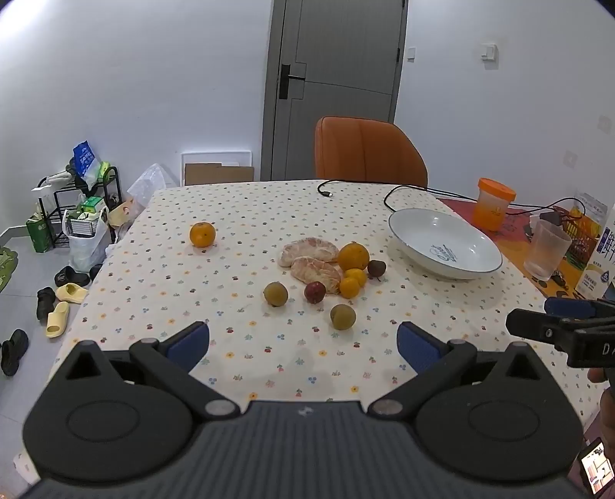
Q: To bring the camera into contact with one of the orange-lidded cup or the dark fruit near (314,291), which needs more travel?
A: the orange-lidded cup
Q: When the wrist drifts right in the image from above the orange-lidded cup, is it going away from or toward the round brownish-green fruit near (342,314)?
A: away from
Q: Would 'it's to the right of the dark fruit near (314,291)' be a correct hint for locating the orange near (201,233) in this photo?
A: no
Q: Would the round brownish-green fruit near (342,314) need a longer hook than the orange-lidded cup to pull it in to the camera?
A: no
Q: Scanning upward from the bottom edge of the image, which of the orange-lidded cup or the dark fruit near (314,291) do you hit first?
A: the dark fruit
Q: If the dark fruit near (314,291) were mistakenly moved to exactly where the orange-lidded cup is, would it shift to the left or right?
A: right
